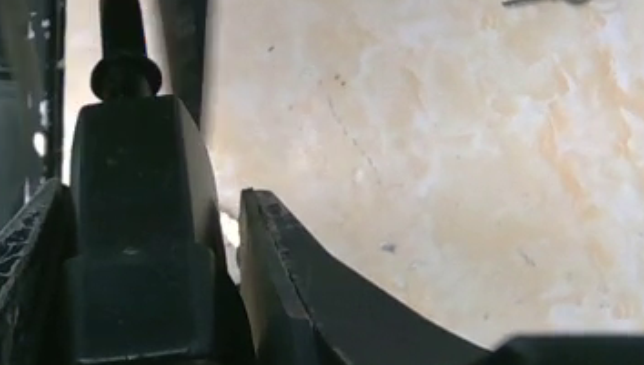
Q1. 6 cm: is pixel (384, 360) farther than that from the camera? True or false?
A1. True.

Q2. Given pixel (275, 327) and pixel (22, 120), return the one farther from the camera.
A2. Pixel (22, 120).

Q3. 6 cm: is pixel (128, 155) farther than that from the camera? True or false?
A3. True.

Q4. How far is pixel (171, 302) from me, looking through this camera (cm)?
A4. 9.5 cm.

Q5. How far into the scene is pixel (215, 360), counting from the camera (cm)?
A5. 9.3 cm.

Q6. What's the range from the camera to pixel (643, 91) (cm)?
A6. 40.1 cm.

Q7. If I drew a straight line from pixel (643, 91) to pixel (275, 327), how long would it be (cm)?
A7. 34.4 cm.

